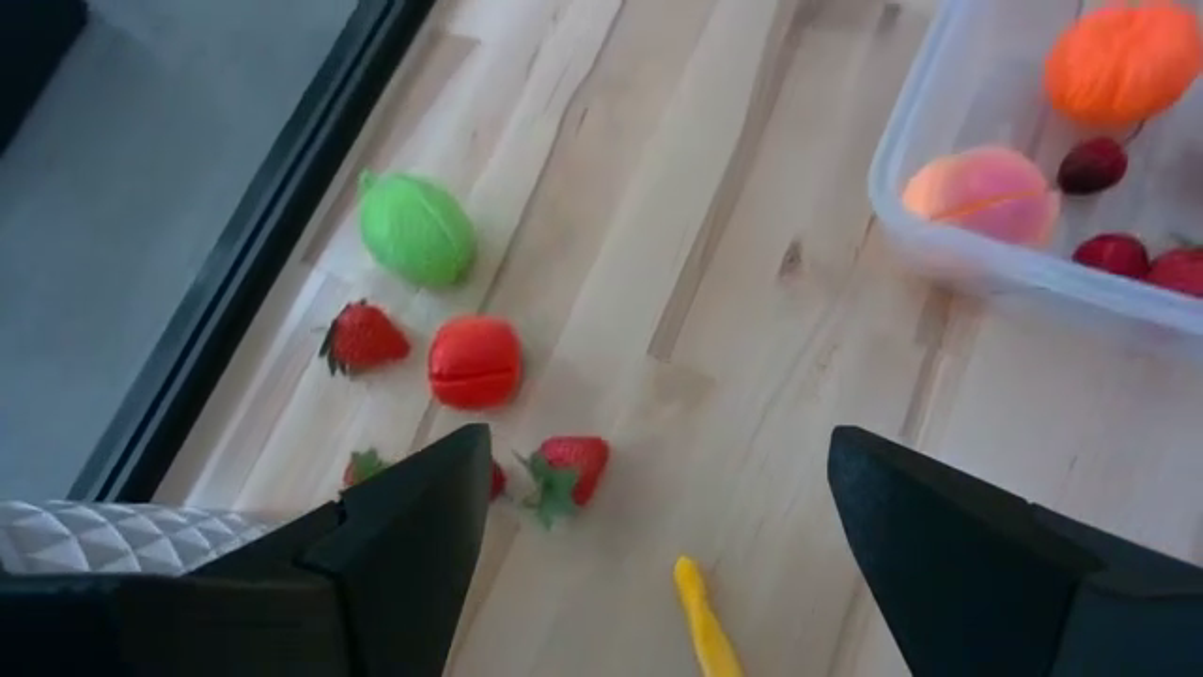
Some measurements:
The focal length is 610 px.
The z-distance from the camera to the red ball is 10.7 inches.
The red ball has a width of 1.6 inches.
